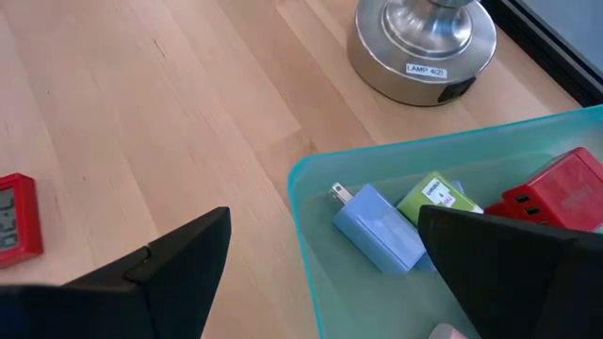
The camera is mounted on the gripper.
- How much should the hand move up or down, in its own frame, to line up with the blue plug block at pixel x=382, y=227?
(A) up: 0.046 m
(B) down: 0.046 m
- B
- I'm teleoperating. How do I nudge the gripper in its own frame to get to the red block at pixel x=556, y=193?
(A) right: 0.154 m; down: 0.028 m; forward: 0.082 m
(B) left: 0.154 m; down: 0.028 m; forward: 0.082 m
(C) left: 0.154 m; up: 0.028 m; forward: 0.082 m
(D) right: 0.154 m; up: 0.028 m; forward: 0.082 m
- A
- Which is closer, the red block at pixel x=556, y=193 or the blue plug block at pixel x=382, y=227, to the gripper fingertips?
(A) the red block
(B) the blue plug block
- B
